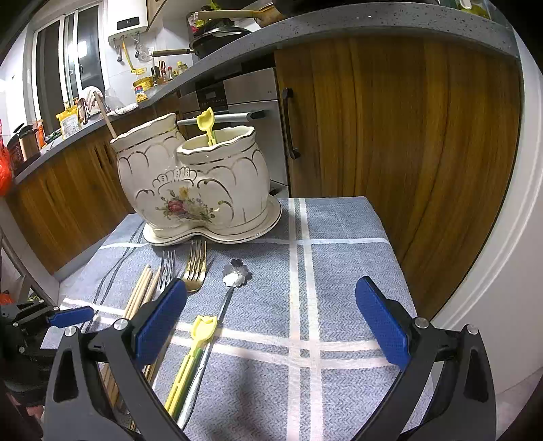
The camera's distance to the flower-head spoon at pixel [236, 276] is greater than its distance to the yellow pick at pixel [193, 353] by 7 centimeters.
Along the camera's viewing axis, the spot at pixel [350, 54] is 23 centimeters out.
The image puts the gold fork at pixel [195, 270] at a depth of 21 centimeters.
distance from the flower-head spoon at pixel [236, 276] to the yellow pick at pixel [193, 353] is roughly 9 centimeters
The z-distance from the camera to the oven at pixel [248, 102] is 45 centimeters.
The distance from the spot at pixel [293, 214] to the gold fork at pixel [195, 270] is 14 centimeters.
